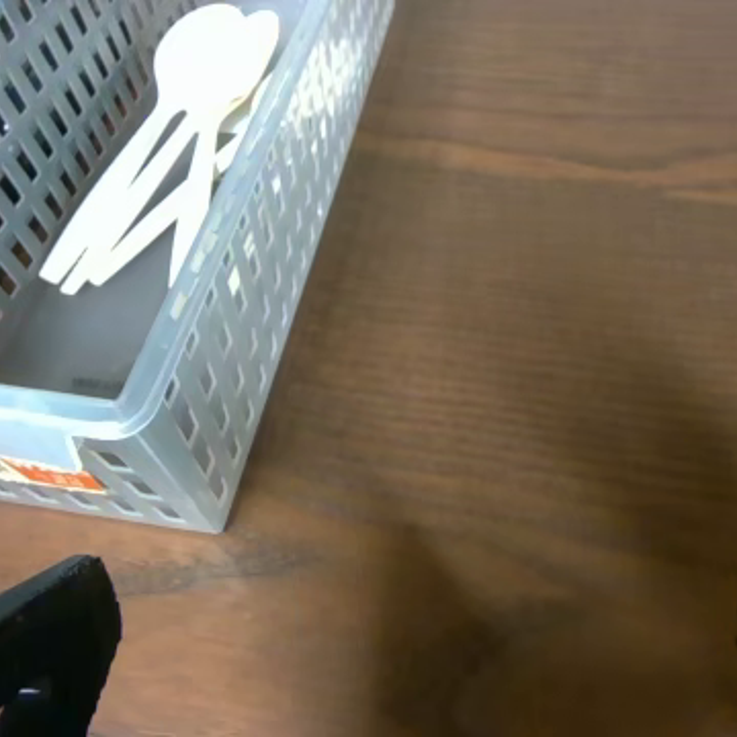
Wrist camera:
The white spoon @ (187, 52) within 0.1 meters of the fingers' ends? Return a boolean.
false
